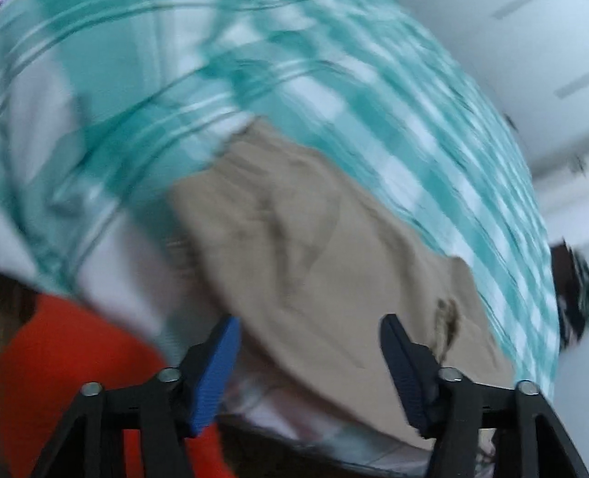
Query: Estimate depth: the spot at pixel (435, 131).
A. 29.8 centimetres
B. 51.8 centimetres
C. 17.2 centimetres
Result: B. 51.8 centimetres
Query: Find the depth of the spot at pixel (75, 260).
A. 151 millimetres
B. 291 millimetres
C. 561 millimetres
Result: A. 151 millimetres
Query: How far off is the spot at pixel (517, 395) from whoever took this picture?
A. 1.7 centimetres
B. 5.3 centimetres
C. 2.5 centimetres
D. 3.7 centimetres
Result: B. 5.3 centimetres
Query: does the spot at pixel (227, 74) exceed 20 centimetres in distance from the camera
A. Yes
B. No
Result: A. Yes
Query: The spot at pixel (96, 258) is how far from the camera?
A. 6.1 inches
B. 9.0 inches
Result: A. 6.1 inches
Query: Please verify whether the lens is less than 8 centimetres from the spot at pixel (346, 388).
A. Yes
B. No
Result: B. No
